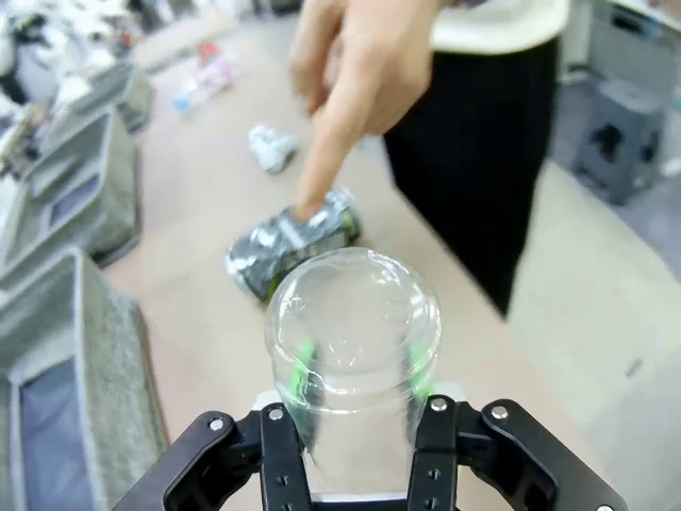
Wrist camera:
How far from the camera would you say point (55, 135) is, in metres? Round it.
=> 0.65 metres
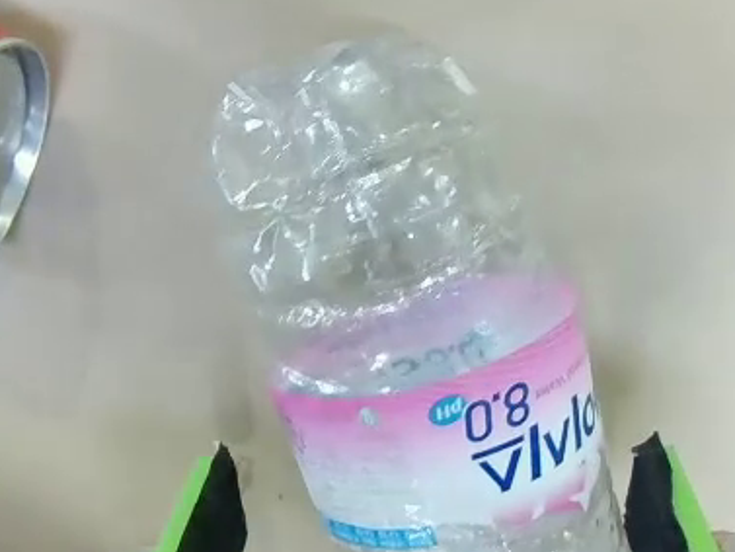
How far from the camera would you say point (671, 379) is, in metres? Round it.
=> 0.16 metres
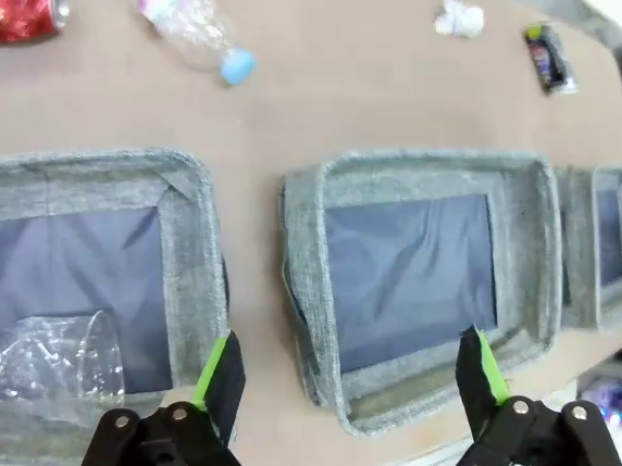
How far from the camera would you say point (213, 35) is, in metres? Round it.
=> 0.30 metres
